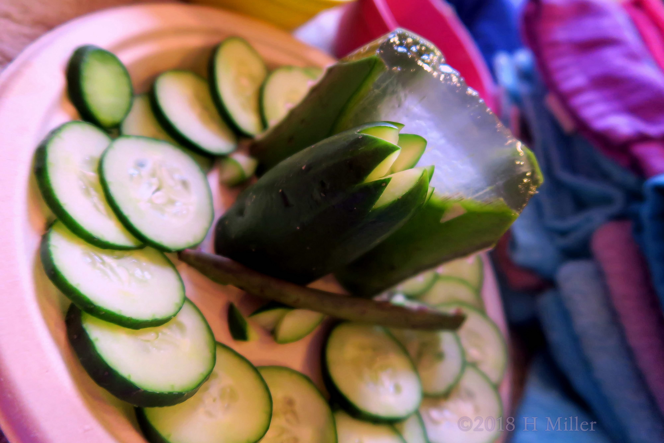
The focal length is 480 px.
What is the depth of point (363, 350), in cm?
21.4
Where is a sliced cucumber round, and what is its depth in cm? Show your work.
Pixel: (145, 356)
Edge pixels: (72, 345), (214, 364)
Size in the image = sqrt((214 - 72)^2 + (364 - 345)^2) = 143 px
True size: about 4.6 cm
Distance = focal length * true size / size in the image = 480 * 4.6 / 143 = 15.4 cm
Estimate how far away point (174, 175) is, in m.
0.20
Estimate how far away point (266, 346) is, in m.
0.20
